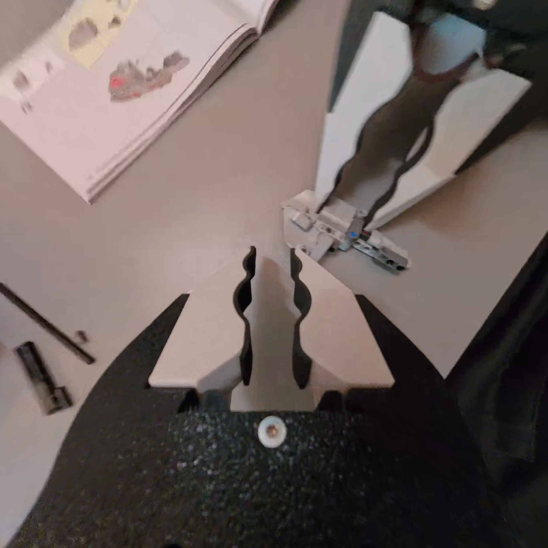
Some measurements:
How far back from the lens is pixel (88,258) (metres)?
Roughly 0.177 metres from the viewpoint.
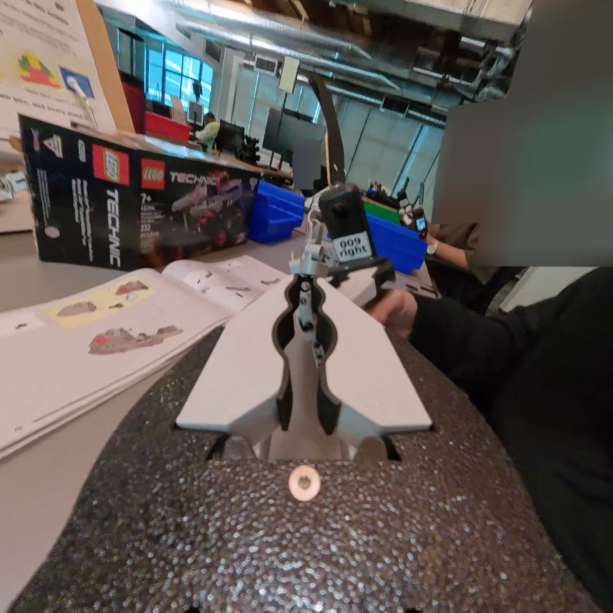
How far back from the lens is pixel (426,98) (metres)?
Roughly 4.907 metres from the viewpoint.
